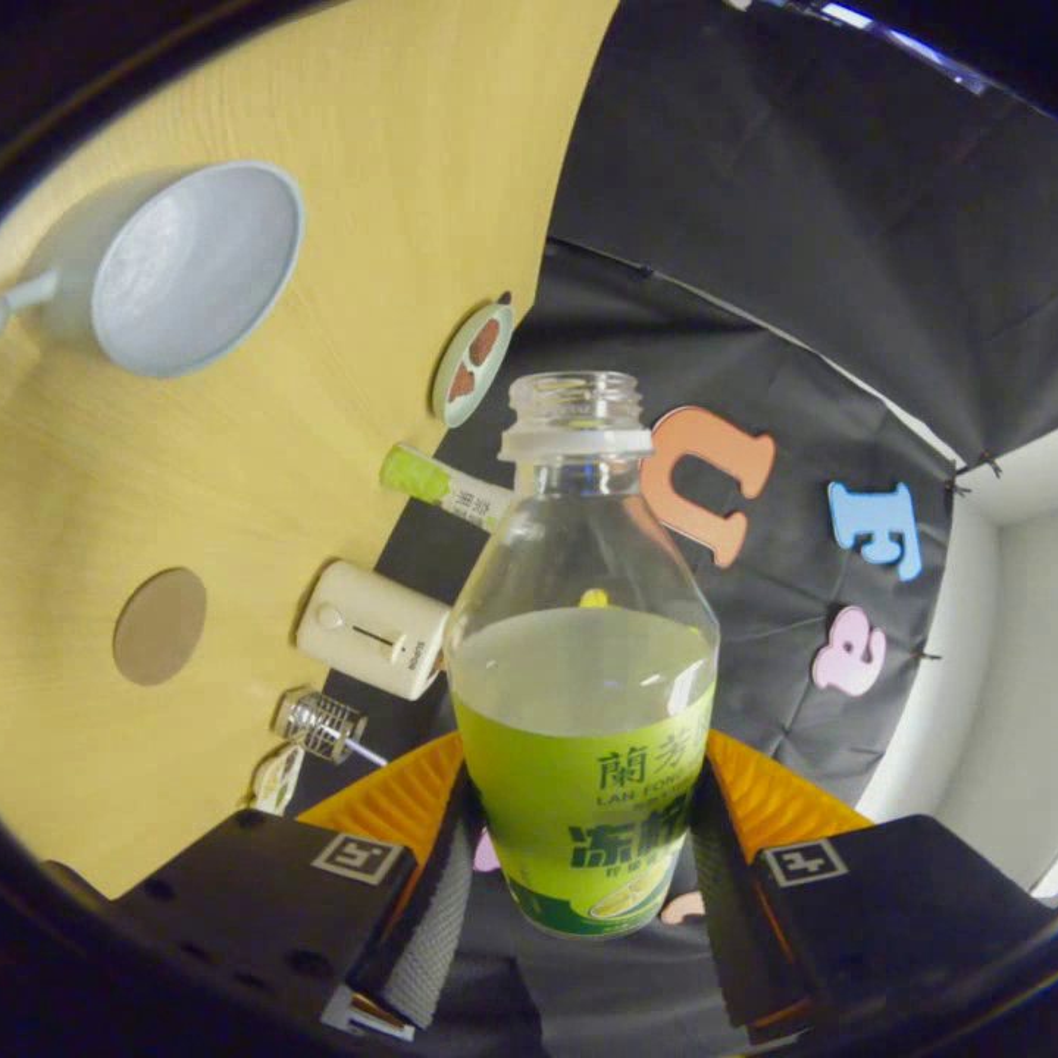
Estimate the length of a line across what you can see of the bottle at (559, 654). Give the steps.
Real size ≈ 5.9 cm
Edge pixels: (445, 654), (716, 654)
Size in pixels = 716 − 445 = 271 px
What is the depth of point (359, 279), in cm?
32.5
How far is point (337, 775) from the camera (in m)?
0.670
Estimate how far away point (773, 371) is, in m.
1.002
